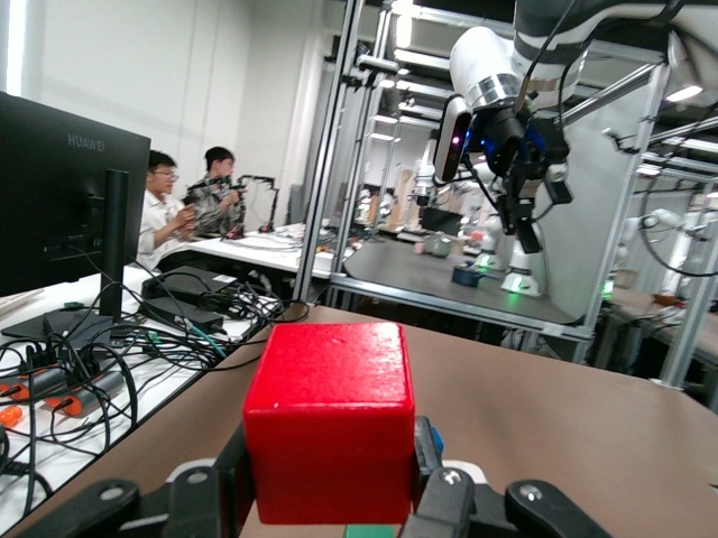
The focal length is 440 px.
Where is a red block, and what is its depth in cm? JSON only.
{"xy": [328, 409], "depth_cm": 11.8}
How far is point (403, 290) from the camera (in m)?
1.969
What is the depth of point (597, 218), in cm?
209.6
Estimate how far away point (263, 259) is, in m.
2.064
